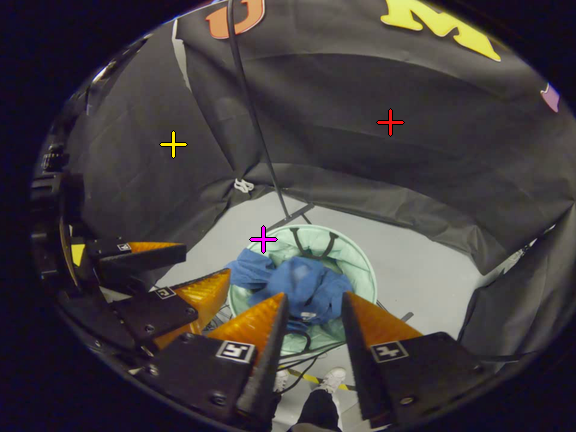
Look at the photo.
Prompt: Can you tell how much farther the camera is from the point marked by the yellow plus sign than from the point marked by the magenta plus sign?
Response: 26 centimeters

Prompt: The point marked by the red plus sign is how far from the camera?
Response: 47 centimeters

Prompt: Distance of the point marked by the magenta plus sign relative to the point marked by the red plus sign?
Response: 56 centimeters

